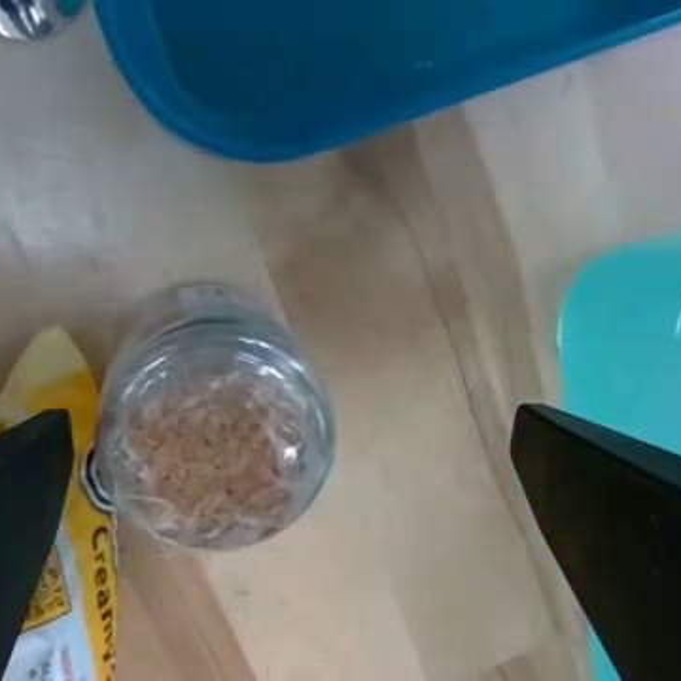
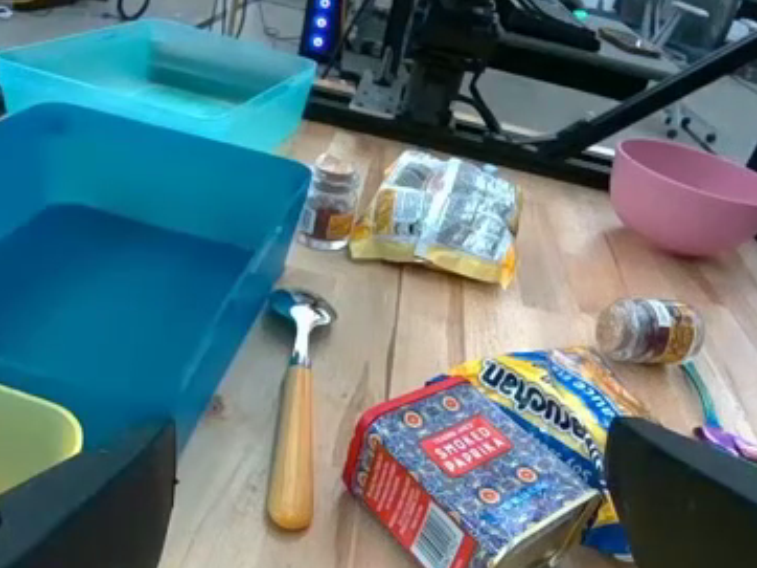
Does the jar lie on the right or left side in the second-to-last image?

left

